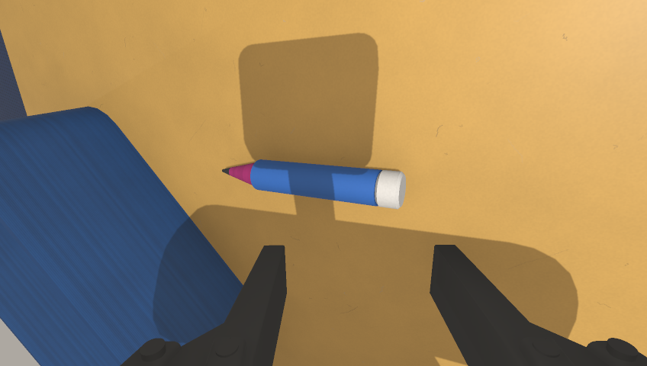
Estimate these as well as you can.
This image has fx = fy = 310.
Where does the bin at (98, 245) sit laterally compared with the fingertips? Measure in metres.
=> 0.12 m to the left.
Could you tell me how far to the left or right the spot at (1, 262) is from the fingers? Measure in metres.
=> 0.24 m to the left.
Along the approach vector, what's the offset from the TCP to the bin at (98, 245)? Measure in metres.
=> Around 0.03 m.
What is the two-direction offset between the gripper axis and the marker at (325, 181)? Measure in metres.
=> 0.01 m to the left, 0.03 m up.
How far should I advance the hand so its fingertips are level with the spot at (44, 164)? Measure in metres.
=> Around 0.05 m.
